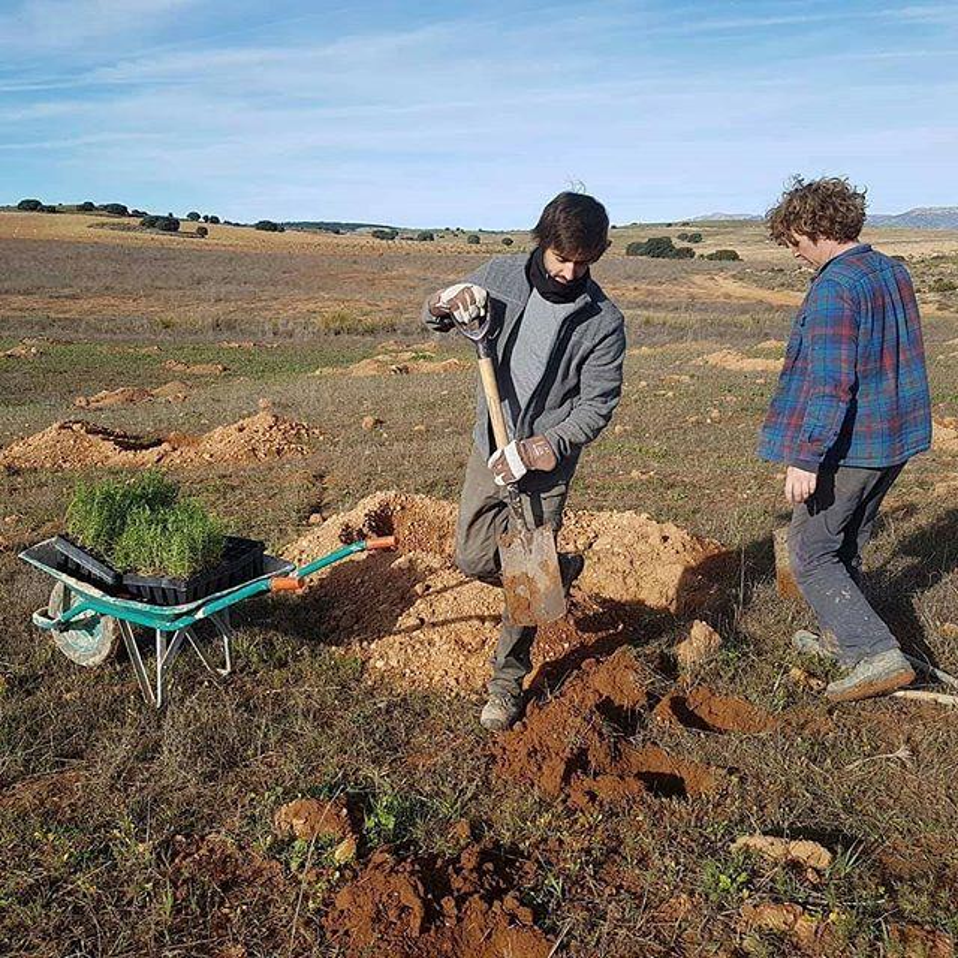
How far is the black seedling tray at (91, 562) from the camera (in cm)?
403.5
